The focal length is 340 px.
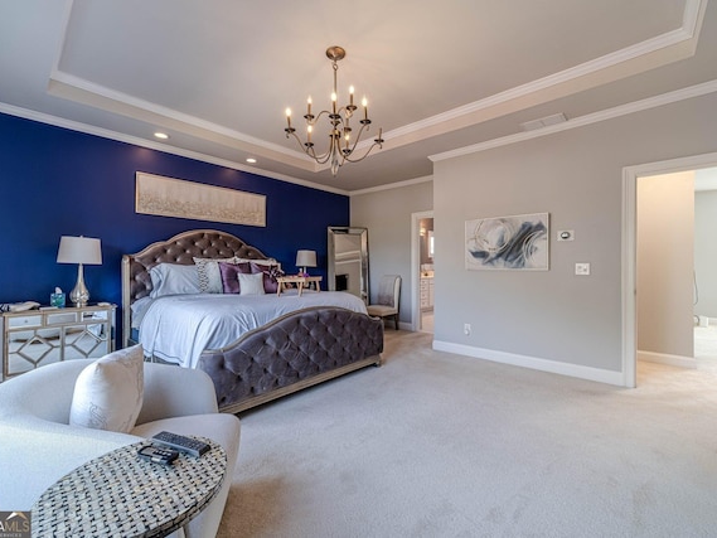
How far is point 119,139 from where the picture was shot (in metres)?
3.92

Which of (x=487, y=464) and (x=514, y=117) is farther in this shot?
(x=514, y=117)

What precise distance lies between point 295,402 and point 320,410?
290 mm

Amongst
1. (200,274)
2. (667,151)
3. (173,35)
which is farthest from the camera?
(200,274)

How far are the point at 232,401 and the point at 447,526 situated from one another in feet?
5.74

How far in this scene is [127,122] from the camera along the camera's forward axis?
3564 millimetres

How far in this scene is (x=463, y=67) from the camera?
287 cm

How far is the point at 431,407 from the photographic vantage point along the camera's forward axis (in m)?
2.86

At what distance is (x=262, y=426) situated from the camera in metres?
2.54

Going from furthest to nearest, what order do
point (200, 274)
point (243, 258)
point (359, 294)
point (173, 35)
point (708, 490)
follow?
1. point (359, 294)
2. point (243, 258)
3. point (200, 274)
4. point (173, 35)
5. point (708, 490)

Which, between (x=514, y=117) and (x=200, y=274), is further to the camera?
(x=200, y=274)

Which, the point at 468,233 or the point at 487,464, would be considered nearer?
the point at 487,464

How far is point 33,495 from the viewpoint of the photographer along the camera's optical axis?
1.02 metres

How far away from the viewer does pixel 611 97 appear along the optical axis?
10.1ft

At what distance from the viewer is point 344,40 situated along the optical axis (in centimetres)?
250

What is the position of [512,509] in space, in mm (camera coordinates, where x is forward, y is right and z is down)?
(1677, 749, 1177)

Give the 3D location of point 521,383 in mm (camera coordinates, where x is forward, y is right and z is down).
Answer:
(3413, 1611, 1142)

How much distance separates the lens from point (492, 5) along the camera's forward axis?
7.18ft

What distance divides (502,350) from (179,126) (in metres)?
4.55

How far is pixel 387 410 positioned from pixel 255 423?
1049 mm

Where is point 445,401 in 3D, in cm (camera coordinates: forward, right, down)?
(298, 75, 115)

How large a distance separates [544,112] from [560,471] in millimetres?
3089

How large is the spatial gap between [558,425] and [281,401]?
7.26 ft
